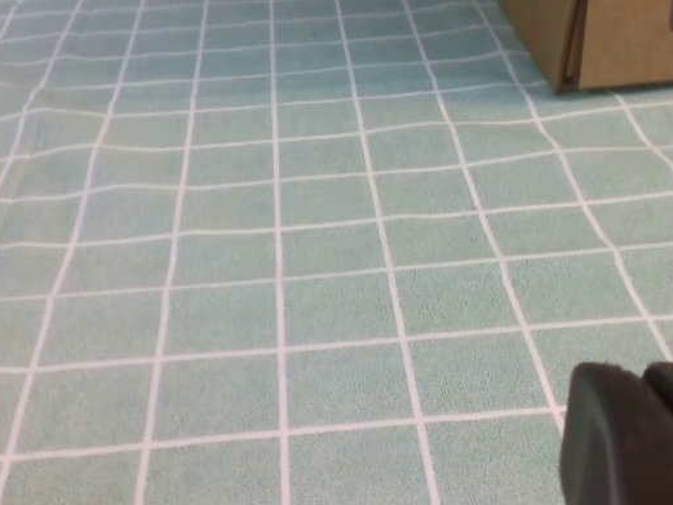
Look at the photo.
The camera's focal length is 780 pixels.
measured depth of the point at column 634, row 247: 33.3 cm
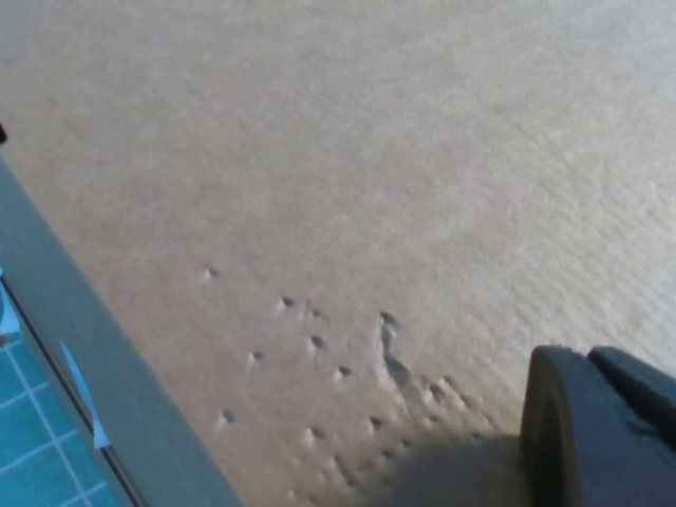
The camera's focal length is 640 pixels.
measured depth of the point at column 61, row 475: 37.1 cm
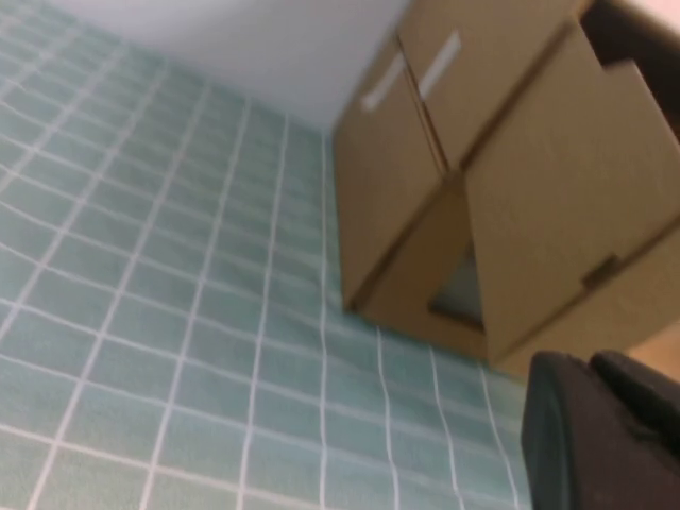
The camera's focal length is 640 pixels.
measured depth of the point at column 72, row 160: 46.9 cm
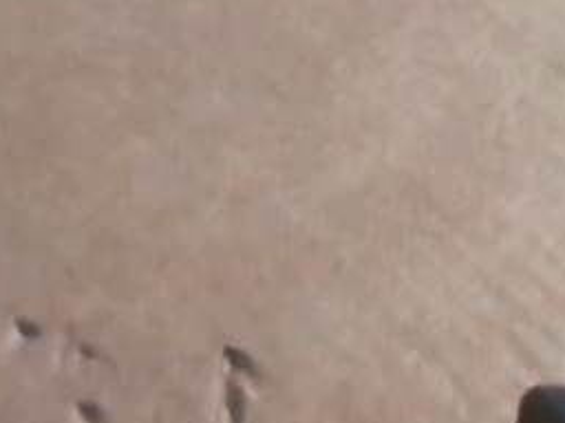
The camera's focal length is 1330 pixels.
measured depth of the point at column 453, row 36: 17.0 cm
